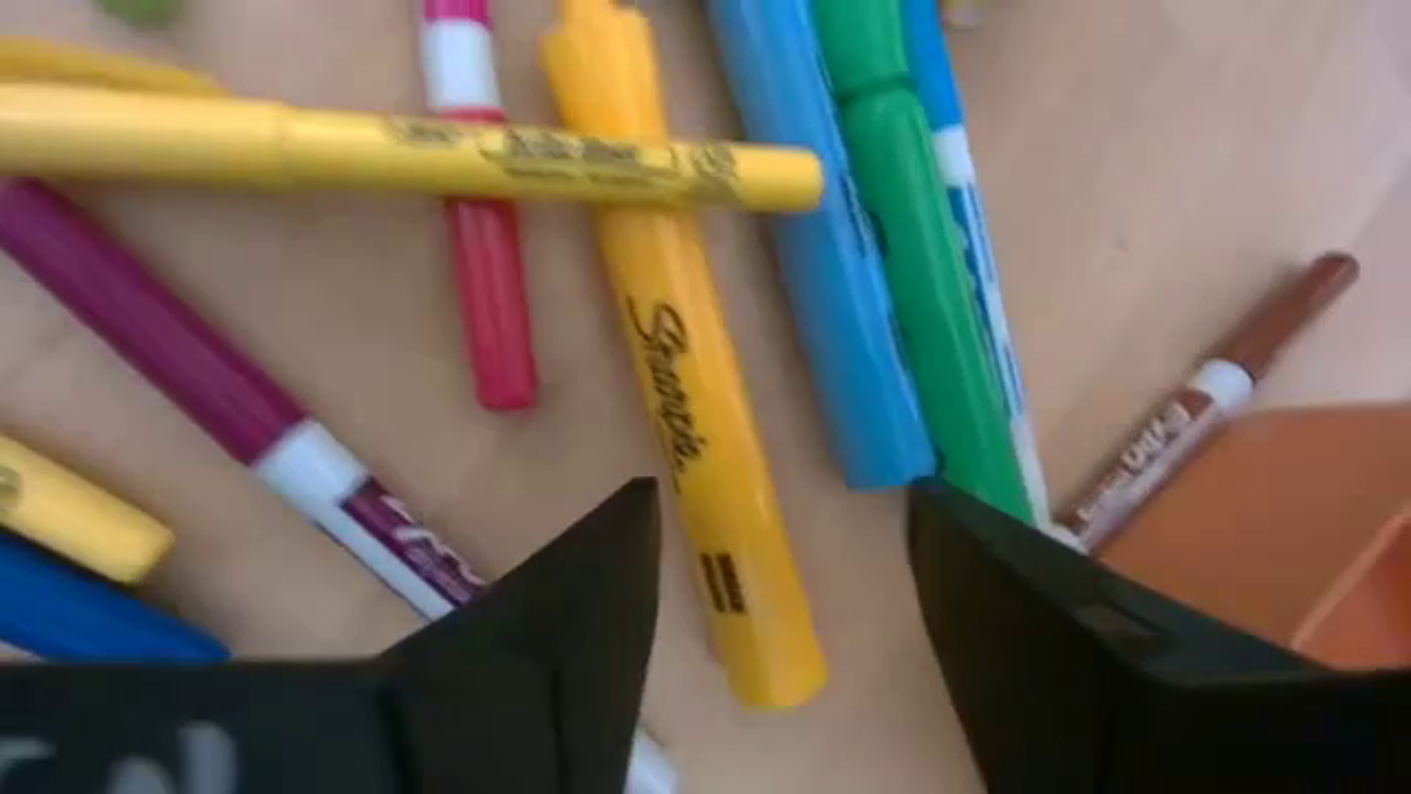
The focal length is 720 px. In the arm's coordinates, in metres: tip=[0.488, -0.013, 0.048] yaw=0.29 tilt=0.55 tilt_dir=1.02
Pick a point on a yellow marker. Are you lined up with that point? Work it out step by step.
Yellow marker: at (673, 420)
Spot straight below the gripper: (730, 505)
Offset right in the picture ≈ -0.009 m
Offset up in the picture ≈ 0.014 m
Picture right, in the arm's axes = (cos(yaw), sin(yaw)) = (cos(0.29), sin(0.29)) = (0.958, 0.286)
Picture up, in the arm's axes = (-sin(yaw), cos(yaw)) = (-0.286, 0.958)
Move = offset right · picture right + offset up · picture up = -0.009 · (0.958, 0.286) + 0.014 · (-0.286, 0.958) = (-0.013, 0.011) m
Goal = tip + move = (0.488, -0.013) + (-0.013, 0.011) = (0.475, -0.002) m
Distance to move = √((-0.013)² + 0.011²) = 0.017 m
Lined up (within 0.02 m)? 0.017 < 0.02, so yes
